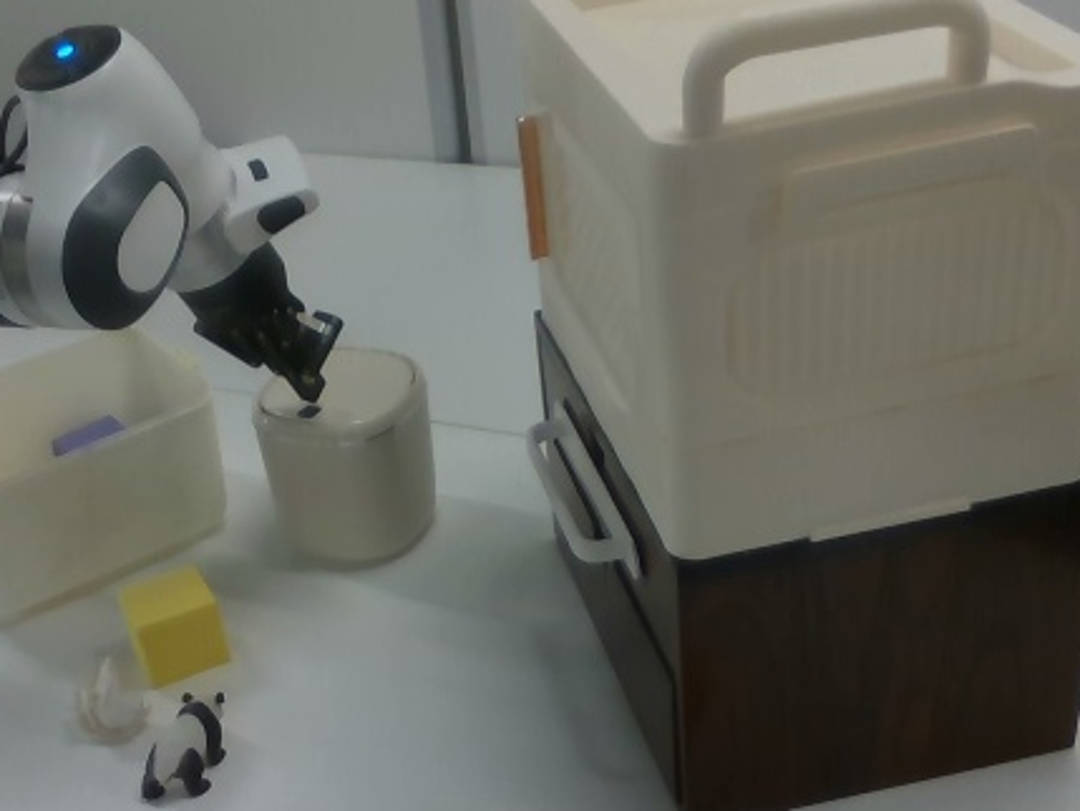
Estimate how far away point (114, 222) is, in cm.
89.4
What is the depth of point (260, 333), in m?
1.099
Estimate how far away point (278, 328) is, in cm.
109.9
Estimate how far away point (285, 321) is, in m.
1.086
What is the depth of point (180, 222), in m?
0.939
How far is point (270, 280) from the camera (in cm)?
106.2
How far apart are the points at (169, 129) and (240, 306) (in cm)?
15.2
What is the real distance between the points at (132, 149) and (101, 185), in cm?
3.4
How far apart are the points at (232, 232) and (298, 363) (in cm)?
16.3
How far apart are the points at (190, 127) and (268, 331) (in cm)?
18.5
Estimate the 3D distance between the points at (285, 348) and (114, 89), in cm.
27.5
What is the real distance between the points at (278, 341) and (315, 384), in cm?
6.8
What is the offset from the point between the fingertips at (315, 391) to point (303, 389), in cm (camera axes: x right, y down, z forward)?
-0.8, 0.0, -2.2
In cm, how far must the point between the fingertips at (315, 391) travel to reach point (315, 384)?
2.4
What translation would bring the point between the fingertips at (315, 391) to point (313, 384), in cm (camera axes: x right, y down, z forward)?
0.0, -0.4, -2.7
